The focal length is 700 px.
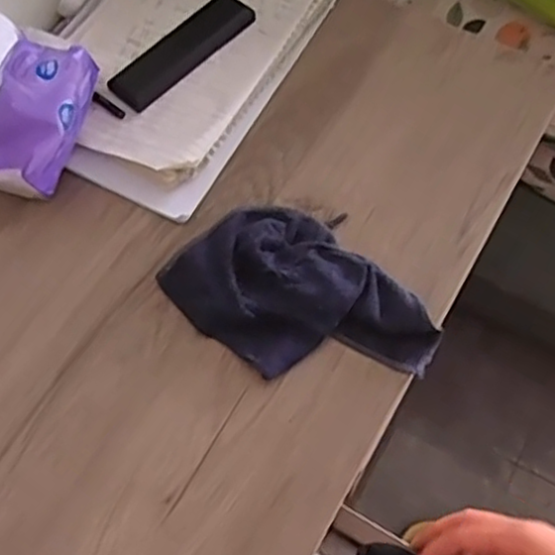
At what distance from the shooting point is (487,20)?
67.5cm

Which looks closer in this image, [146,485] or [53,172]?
[146,485]

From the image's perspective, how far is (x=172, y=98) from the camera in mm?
578

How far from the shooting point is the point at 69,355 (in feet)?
1.67

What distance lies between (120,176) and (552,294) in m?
0.61

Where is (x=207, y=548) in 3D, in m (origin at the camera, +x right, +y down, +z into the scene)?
(-0.045, 0.176, 0.451)

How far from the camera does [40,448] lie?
0.48 metres

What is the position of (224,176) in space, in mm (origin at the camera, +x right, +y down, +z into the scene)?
(-43, -81, 567)

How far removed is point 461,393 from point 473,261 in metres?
0.70

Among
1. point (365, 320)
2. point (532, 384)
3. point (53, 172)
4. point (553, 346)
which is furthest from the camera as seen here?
point (532, 384)

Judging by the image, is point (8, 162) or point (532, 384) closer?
point (8, 162)

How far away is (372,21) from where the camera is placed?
62.1cm

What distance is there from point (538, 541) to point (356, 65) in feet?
1.29

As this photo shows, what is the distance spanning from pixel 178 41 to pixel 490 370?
0.80 m

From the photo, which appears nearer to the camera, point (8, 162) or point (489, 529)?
point (489, 529)

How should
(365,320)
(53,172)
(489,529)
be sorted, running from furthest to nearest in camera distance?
(53,172)
(365,320)
(489,529)

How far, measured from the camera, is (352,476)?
1.552 feet

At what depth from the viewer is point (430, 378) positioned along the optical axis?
1177 millimetres

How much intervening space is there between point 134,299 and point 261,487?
16.7 centimetres

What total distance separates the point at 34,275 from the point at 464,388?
2.752 feet

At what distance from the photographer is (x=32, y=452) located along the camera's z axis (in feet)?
1.57

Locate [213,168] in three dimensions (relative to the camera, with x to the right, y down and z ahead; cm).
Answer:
(-5.2, -8.7, 56.3)

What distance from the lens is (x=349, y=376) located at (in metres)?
0.50
